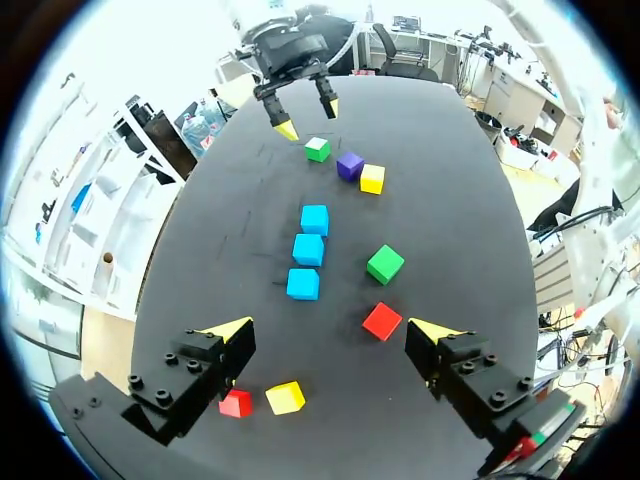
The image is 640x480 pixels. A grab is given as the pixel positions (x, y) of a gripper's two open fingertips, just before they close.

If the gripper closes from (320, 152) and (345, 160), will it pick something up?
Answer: No

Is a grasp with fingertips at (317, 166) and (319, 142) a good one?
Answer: Yes

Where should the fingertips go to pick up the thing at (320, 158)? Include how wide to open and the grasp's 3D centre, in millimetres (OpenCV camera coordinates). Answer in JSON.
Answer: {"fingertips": [[303, 149], [334, 158]], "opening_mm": 67, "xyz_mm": [-20, -160, 347]}

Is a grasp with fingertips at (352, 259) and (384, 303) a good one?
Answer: No

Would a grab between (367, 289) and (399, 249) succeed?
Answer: Yes

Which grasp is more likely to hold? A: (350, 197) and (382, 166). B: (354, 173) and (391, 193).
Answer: A

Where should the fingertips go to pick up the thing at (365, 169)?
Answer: [[357, 182], [387, 184]]

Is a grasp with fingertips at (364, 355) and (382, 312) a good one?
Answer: No

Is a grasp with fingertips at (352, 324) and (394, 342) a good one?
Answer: Yes

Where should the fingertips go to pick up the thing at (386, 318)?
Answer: [[362, 309], [397, 336]]

